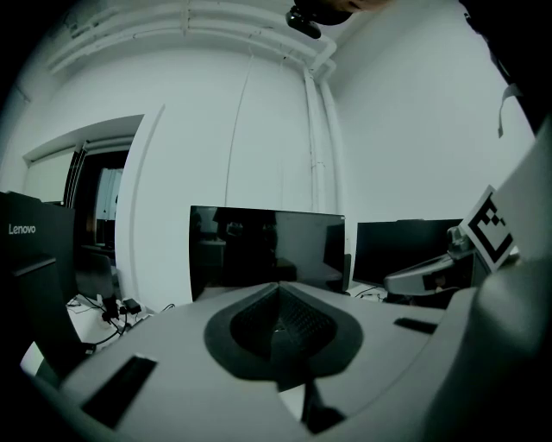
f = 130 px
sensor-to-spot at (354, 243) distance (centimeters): 79.4
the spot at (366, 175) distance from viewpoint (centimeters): 85.2
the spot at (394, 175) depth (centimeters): 66.1
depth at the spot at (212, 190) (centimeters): 57.9
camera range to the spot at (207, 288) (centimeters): 35.9
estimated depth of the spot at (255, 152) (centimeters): 67.3
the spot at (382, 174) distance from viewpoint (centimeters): 73.9
